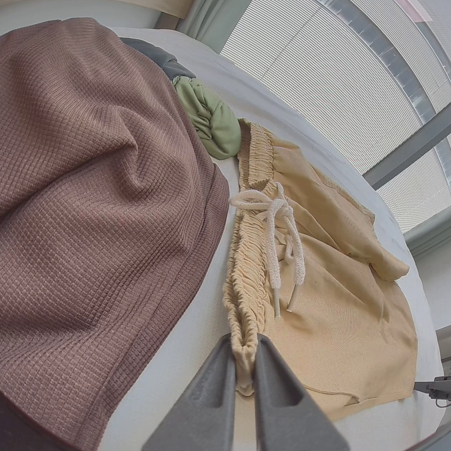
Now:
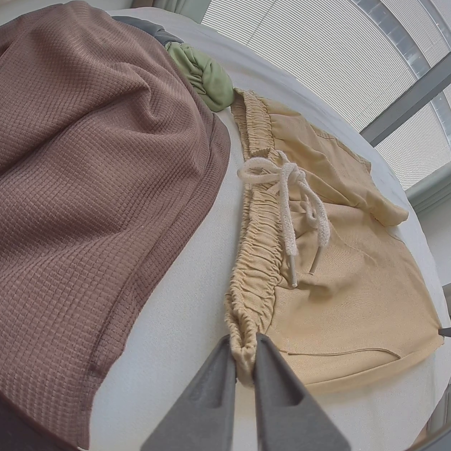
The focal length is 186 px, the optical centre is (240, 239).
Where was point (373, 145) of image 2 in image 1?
[375, 188]
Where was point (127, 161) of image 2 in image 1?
[99, 246]
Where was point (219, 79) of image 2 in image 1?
[228, 126]
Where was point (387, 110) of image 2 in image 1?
[391, 154]
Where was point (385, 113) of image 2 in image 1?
[389, 156]
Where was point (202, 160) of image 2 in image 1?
[192, 231]
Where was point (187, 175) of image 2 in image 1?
[173, 254]
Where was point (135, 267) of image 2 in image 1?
[104, 380]
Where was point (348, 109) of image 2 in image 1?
[353, 151]
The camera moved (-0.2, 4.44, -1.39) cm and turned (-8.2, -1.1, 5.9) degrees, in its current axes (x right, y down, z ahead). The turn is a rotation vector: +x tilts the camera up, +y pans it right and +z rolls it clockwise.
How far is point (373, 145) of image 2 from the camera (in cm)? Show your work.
Same point in image 1: (375, 188)
Lens distortion: too large to triangulate
Estimated depth: about 111.6 cm
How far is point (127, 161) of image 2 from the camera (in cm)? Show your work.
Same point in image 1: (99, 246)
Lens distortion: too large to triangulate
Estimated depth: about 9.4 cm
